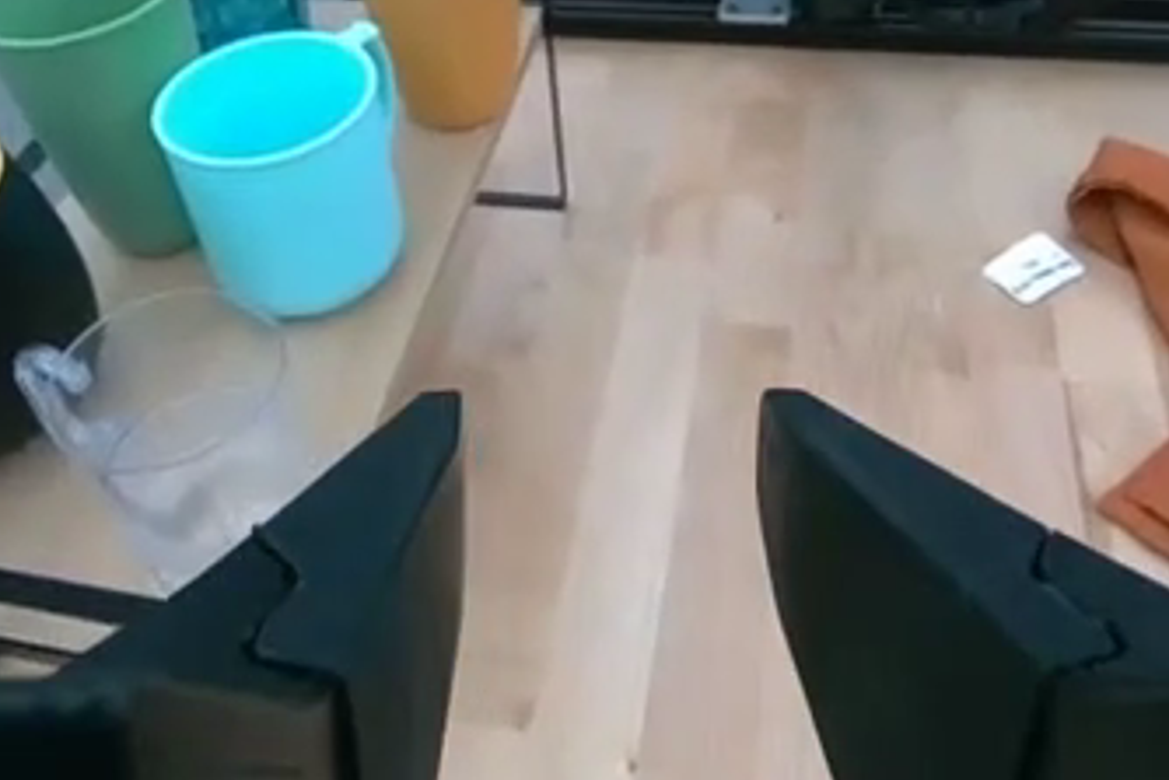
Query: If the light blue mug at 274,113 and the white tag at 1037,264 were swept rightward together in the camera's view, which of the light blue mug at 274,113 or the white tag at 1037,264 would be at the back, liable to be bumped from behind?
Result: the light blue mug
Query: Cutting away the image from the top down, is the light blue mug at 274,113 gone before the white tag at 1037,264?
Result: yes
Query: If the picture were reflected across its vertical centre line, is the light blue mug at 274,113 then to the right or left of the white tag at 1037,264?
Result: right
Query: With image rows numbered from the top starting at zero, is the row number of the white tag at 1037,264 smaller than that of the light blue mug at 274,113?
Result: no
